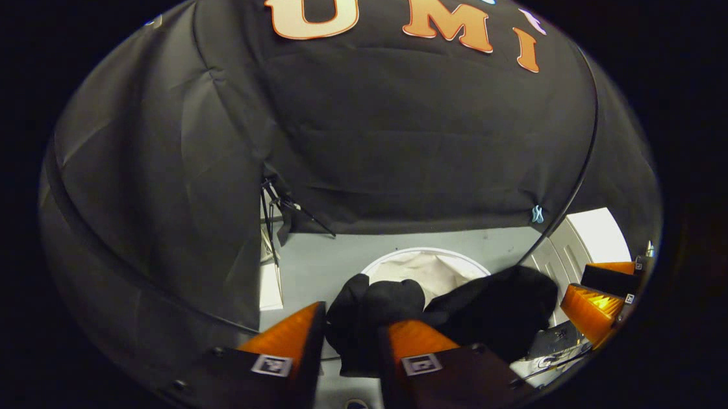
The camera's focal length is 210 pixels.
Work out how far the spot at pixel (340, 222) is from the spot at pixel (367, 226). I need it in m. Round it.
0.15m
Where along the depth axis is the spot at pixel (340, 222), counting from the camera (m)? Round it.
1.11m
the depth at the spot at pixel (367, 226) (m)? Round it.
1.13m
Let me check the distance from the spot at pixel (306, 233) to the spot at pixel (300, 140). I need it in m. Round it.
0.62m
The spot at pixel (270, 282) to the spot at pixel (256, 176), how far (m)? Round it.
0.57m
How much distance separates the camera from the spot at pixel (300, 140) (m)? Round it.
0.78m
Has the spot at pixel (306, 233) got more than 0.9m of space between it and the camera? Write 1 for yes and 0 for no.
1
